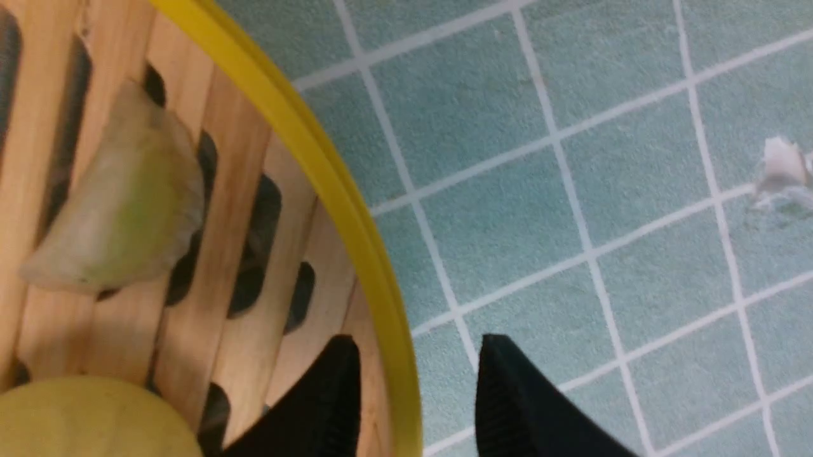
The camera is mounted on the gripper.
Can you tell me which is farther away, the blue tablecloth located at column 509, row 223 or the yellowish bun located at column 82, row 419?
the blue tablecloth
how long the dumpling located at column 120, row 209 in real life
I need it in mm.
~41 millimetres
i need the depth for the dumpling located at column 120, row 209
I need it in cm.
~11.3 centimetres
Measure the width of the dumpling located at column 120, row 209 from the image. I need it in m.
~0.025 metres
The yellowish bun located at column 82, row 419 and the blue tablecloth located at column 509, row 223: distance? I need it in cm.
~12.0 centimetres
